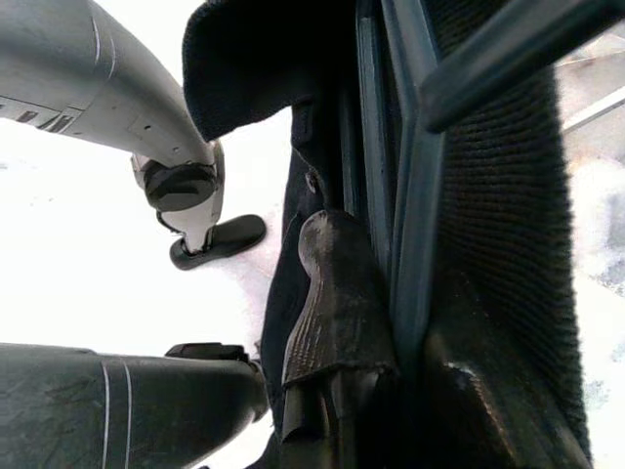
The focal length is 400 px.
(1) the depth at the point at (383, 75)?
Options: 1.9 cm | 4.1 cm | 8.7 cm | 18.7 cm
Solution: 8.7 cm
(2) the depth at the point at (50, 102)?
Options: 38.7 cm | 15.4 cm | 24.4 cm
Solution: 24.4 cm
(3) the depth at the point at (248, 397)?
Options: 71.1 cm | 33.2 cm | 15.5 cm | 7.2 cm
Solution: 33.2 cm
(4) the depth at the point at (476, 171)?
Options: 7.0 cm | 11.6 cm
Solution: 7.0 cm
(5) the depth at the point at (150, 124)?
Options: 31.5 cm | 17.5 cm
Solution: 31.5 cm
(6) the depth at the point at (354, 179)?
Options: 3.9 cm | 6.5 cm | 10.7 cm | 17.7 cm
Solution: 10.7 cm
